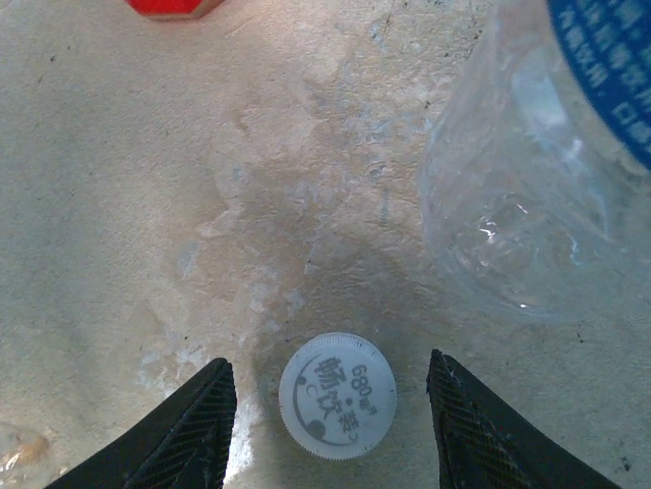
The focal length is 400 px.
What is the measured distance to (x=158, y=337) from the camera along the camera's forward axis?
11.5cm

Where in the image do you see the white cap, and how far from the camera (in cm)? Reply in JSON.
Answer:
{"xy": [337, 395], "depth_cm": 9.3}

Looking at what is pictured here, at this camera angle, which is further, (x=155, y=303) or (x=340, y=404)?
(x=155, y=303)

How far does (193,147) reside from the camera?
12.5cm

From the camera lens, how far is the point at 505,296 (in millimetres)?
111

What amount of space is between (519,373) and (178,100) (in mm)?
131

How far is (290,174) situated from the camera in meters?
0.12

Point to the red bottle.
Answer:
(168,5)

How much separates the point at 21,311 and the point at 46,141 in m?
0.06

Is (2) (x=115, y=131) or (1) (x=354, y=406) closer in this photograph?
(1) (x=354, y=406)

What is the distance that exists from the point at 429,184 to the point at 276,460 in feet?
0.29

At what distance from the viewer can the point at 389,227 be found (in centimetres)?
11.6

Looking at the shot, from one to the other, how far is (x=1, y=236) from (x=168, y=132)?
6.1 cm

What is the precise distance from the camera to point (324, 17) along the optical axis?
131mm

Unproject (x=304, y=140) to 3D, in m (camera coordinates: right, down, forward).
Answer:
(-0.006, -0.031, 0.123)

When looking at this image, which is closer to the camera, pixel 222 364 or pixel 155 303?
pixel 222 364

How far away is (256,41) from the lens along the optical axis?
0.13 metres

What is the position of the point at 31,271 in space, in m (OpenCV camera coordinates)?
(-0.090, 0.009, 0.121)

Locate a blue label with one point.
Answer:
(614, 61)

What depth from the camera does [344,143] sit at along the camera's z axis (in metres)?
0.12
